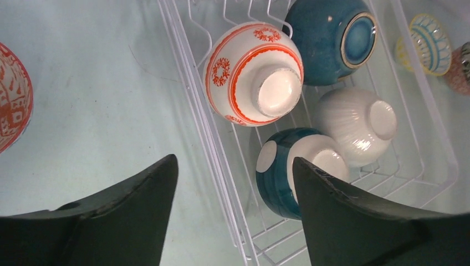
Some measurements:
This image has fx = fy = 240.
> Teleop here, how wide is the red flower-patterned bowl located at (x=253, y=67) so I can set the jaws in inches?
4.0 in
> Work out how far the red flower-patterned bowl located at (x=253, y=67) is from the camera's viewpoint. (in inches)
8.6 in
